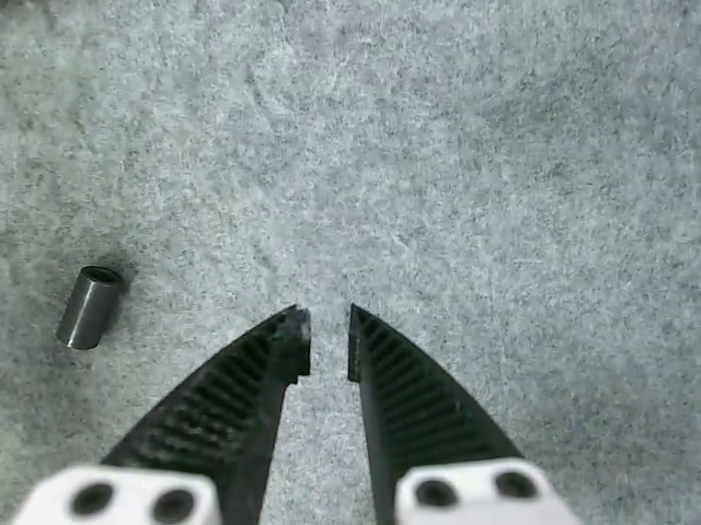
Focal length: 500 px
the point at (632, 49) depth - 0.193 metres
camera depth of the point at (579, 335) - 0.216 metres
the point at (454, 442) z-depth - 0.090 metres
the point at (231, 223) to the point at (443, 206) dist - 0.092 metres
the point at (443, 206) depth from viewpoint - 0.210 metres
